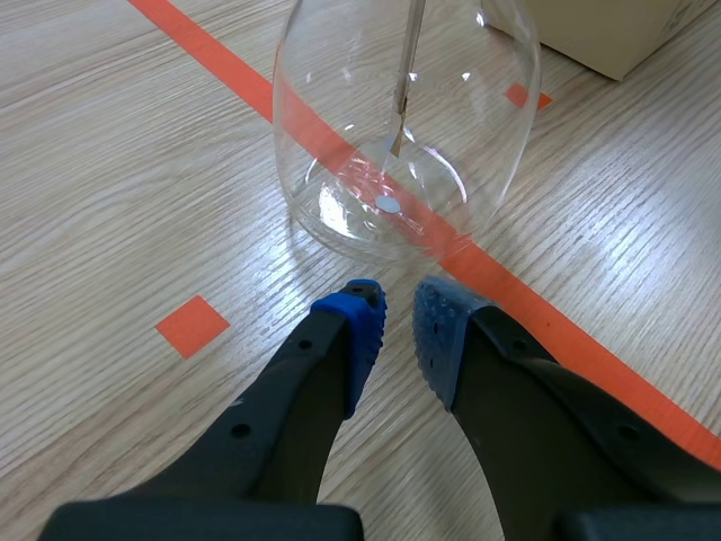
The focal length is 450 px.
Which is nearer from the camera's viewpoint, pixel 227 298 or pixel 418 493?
pixel 418 493

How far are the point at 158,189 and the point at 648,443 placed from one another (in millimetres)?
203

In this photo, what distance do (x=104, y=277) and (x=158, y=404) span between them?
0.06m

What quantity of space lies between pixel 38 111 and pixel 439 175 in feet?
0.68

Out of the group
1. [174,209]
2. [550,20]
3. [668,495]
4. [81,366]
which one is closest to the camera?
[668,495]

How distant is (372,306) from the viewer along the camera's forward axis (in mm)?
138

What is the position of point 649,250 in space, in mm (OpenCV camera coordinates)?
(127, -13, 195)

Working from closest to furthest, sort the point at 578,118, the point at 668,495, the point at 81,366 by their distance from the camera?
1. the point at 668,495
2. the point at 81,366
3. the point at 578,118

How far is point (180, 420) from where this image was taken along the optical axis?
0.15 meters

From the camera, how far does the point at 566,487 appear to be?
8.6cm

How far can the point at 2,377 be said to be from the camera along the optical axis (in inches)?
6.08

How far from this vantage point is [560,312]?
177 mm

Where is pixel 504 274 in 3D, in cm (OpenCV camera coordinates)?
(5.9, -0.2, 18.6)

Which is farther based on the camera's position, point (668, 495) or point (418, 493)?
point (418, 493)

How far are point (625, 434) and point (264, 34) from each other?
0.28 metres

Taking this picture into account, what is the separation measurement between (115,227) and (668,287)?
238 millimetres

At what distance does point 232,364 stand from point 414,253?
85 mm

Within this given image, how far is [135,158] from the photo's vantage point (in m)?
0.21

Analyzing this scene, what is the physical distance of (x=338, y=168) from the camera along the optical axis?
20.8 centimetres

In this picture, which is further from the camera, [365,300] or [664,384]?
[664,384]

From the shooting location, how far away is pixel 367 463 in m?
0.14

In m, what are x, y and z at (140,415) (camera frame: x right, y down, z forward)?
(-0.076, 0.046, 0.150)

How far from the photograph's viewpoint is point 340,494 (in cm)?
14.0
